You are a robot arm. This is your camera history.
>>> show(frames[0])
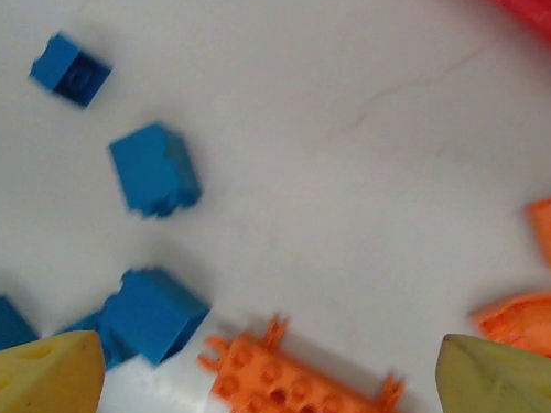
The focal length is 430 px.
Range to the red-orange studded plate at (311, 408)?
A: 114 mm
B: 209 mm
B
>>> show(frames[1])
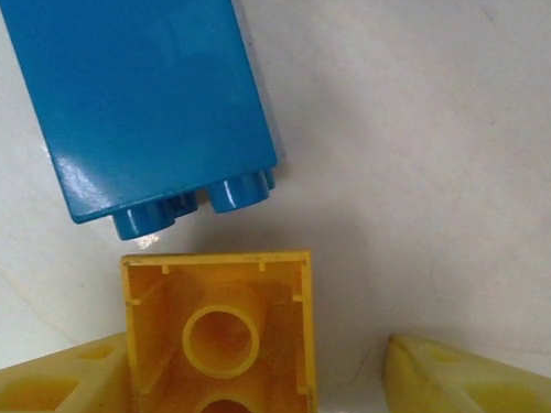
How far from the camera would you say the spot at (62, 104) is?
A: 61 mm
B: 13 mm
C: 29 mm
A
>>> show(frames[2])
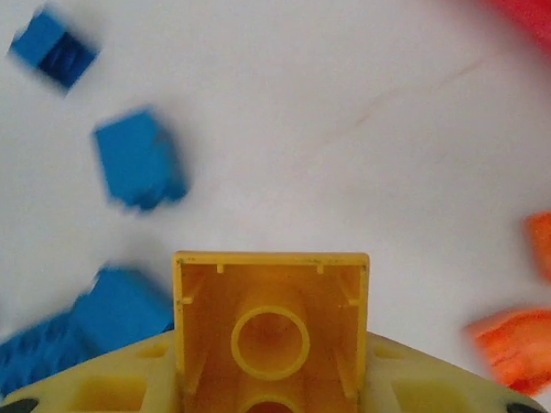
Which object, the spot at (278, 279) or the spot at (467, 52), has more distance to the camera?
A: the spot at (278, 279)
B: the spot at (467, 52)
B
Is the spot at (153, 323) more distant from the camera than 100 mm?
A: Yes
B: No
A
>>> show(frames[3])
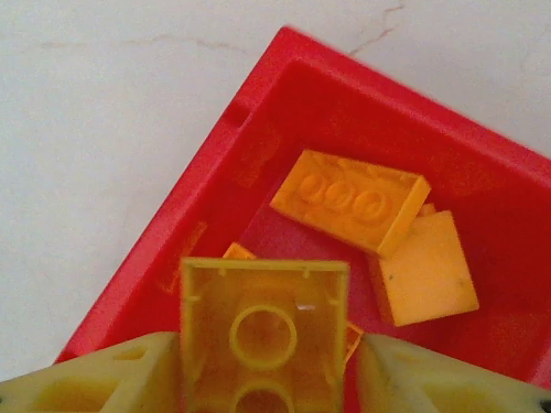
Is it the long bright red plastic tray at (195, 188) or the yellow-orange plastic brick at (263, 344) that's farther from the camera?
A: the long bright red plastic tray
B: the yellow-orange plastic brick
A
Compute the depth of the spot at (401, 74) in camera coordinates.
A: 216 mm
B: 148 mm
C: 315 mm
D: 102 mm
A
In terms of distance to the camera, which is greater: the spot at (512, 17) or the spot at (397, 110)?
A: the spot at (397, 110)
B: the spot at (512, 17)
B
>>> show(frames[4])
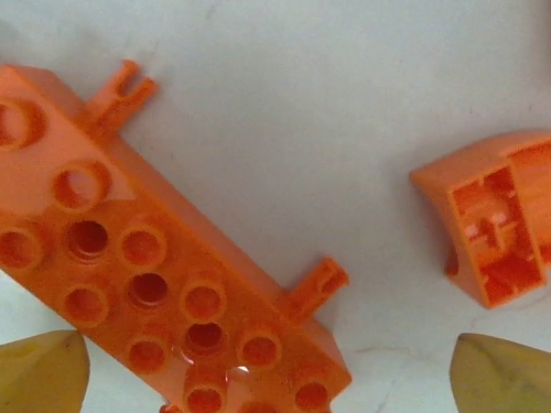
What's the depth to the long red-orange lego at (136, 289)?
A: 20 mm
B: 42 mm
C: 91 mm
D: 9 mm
C
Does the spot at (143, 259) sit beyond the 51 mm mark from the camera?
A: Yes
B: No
A
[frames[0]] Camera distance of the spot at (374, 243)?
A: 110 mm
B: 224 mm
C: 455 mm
B
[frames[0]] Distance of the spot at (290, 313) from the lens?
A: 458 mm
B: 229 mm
B
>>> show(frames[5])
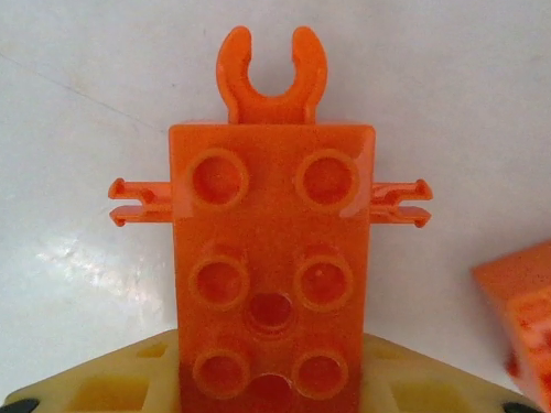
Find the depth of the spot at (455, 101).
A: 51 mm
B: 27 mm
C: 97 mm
C
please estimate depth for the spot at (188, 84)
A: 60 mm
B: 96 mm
B
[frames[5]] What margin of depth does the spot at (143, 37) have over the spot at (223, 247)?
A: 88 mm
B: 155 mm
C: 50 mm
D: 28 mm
D
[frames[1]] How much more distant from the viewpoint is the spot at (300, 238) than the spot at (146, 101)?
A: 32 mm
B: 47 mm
A
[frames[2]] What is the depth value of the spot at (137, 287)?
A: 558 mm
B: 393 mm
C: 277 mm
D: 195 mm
D
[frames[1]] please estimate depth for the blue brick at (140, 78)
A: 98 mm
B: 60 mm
B
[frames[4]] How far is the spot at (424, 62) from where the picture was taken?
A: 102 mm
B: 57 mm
A
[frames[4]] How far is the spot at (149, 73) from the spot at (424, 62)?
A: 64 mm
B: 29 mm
A
